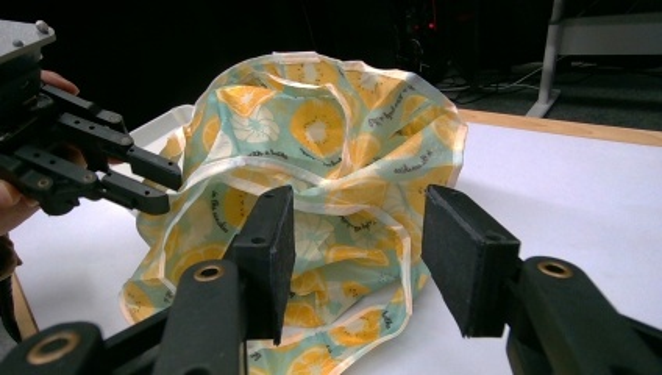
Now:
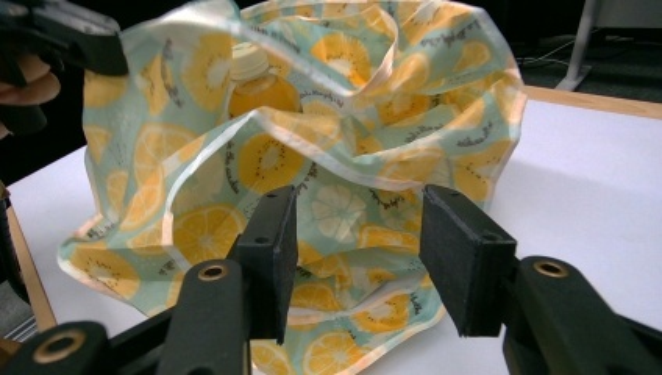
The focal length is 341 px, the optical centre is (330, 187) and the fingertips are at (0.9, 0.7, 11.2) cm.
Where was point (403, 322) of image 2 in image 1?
[376, 336]
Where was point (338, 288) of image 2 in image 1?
[317, 304]
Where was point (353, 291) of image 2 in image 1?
[331, 305]
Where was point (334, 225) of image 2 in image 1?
[304, 247]
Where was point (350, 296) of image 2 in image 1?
[329, 310]
